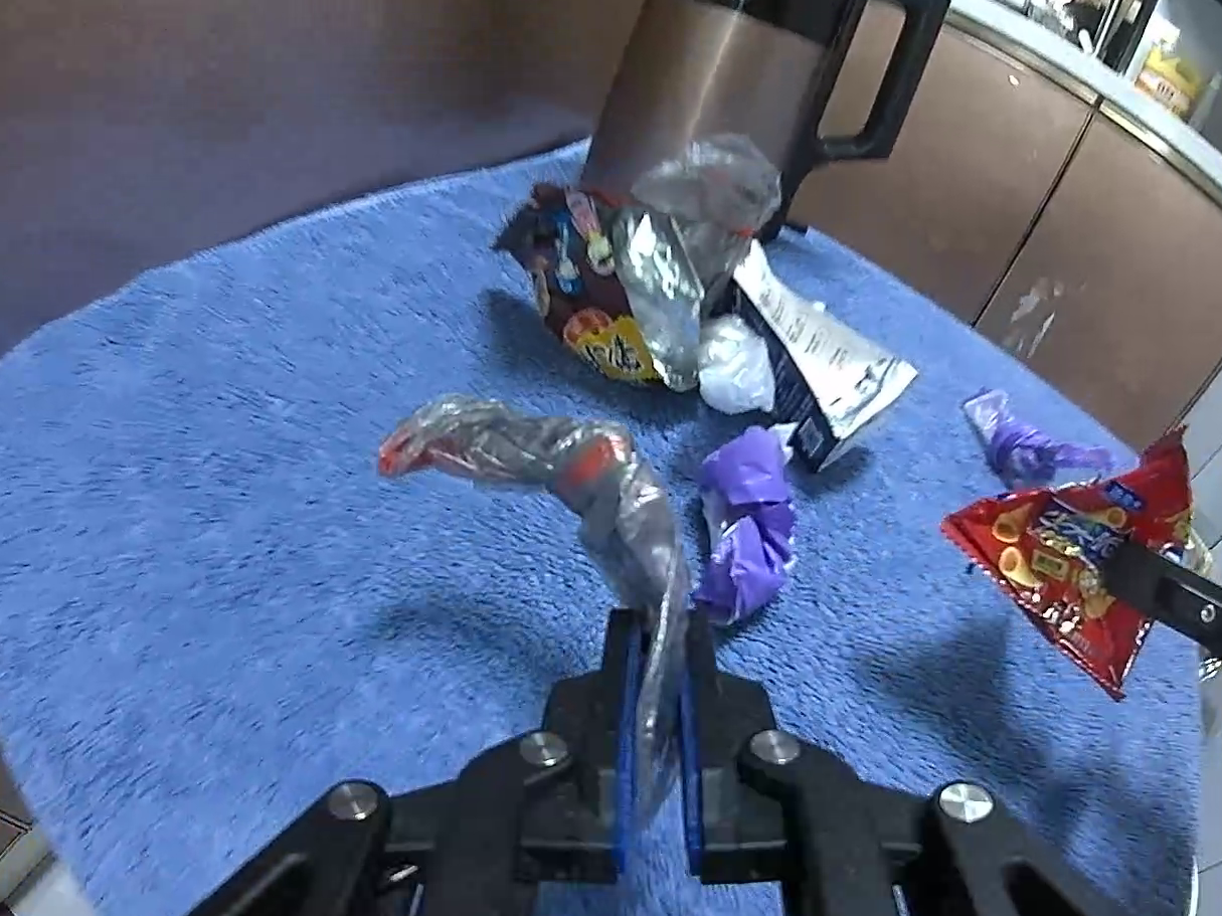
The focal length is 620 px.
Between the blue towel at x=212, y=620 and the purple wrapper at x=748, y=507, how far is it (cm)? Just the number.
18.2

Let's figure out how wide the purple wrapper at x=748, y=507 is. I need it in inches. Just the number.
1.2

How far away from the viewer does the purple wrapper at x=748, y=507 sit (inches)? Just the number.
8.2

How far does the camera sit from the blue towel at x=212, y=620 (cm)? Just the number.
15.0

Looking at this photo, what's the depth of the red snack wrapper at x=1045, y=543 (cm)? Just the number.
16.5

